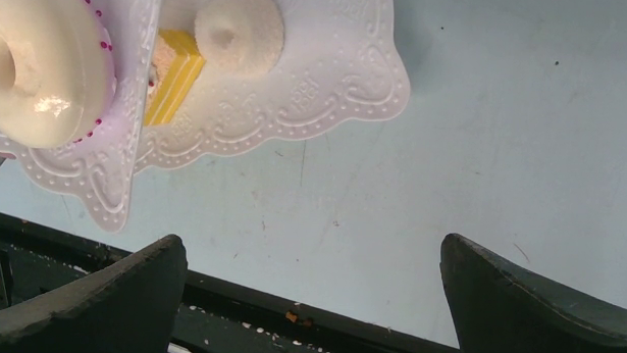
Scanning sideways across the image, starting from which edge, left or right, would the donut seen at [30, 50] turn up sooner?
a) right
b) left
b
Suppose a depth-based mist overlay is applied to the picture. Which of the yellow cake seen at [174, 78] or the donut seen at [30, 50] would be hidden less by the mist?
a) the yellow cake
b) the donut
b
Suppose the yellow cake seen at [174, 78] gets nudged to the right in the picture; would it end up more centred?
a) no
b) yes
b
